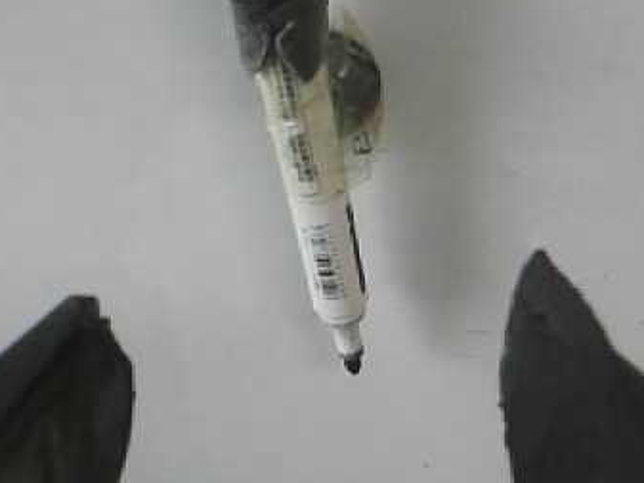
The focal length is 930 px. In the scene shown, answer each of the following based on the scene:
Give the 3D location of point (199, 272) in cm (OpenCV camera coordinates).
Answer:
(-3.4, 0.8, 26.3)

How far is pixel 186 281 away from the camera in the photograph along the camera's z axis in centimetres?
26.5

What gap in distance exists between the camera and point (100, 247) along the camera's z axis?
26.0cm

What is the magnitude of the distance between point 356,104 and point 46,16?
0.078 metres

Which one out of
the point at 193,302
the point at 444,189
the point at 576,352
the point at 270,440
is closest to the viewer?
the point at 576,352

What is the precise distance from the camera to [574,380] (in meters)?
0.099

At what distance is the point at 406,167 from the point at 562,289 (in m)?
0.125

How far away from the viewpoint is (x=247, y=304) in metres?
0.268

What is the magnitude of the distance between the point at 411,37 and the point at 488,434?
131 mm

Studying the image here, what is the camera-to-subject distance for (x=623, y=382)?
3.68 inches

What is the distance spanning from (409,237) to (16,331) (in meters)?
0.120

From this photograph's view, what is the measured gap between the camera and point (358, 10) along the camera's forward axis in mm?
216

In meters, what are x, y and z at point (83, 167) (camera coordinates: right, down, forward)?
(-0.063, -0.020, 0.245)

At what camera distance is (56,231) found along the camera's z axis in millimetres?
258

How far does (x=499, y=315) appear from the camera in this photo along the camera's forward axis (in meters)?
0.265

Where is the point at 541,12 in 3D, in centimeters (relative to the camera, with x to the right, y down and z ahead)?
(5.1, -5.3, 21.3)

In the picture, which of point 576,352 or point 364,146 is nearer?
point 576,352

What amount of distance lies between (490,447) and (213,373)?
8.7 cm

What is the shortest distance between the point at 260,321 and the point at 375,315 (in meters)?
0.033

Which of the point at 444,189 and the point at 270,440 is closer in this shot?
the point at 444,189

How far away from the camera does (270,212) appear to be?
250mm

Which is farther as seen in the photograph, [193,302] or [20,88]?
[193,302]

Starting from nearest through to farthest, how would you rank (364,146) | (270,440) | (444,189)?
(364,146) → (444,189) → (270,440)
